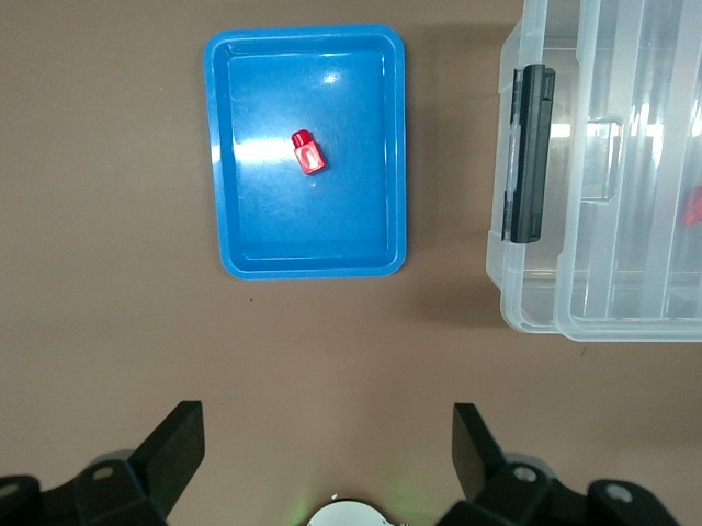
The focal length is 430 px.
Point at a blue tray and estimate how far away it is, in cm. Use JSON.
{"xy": [325, 81], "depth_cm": 58.3}
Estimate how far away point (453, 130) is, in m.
0.596
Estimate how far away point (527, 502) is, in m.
0.093
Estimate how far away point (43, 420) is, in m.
0.686
